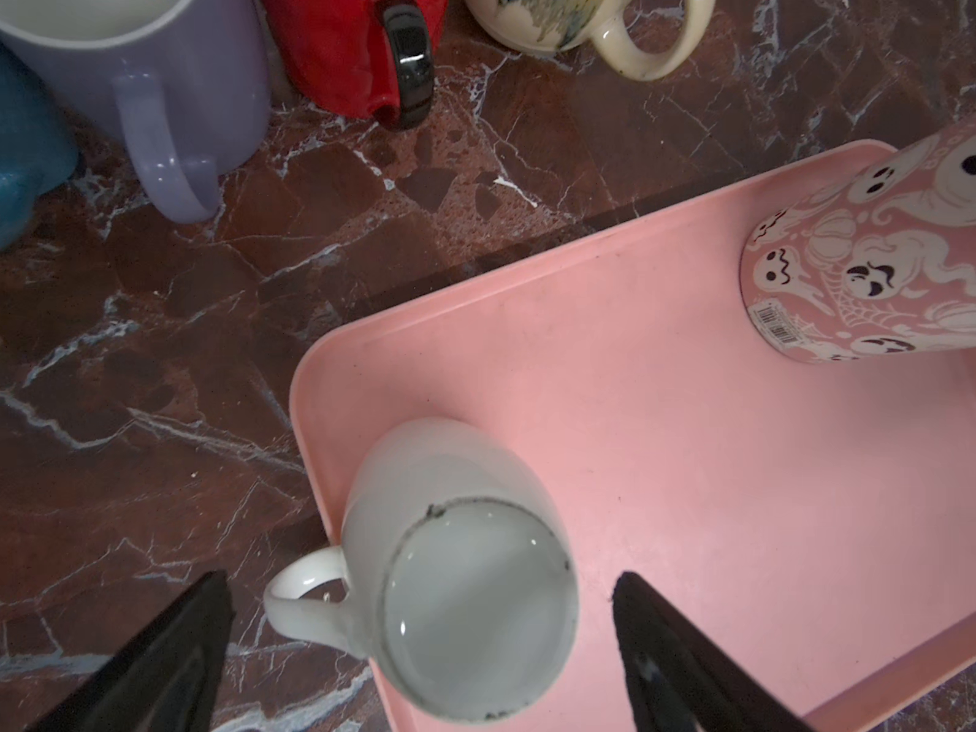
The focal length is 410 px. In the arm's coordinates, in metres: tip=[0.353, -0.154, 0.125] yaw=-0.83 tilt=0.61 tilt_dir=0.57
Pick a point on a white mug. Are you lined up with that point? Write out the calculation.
White mug: pixel (468, 570)
Going straight down, the gripper lands at: (424, 585)
Offset right in the picture: about 0.011 m
Offset up in the picture: about 0.003 m
Picture right, in the arm's axes = (cos(yaw), sin(yaw)) = (cos(-0.83), sin(-0.83)) = (0.675, -0.738)
Picture up, in the arm's axes = (-sin(yaw), cos(yaw)) = (0.738, 0.675)
Move = offset right * picture right + offset up * picture up = 0.011 * (0.675, -0.738) + 0.003 * (0.738, 0.675) = (0.010, -0.006) m
New position = tip + move = (0.353, -0.154) + (0.010, -0.006) = (0.363, -0.160) m
Length of the move = sqrt(0.010^2 + (-0.006)^2) = 0.012 m
Lined up (within 0.02 m)? 0.012 < 0.02, so yes
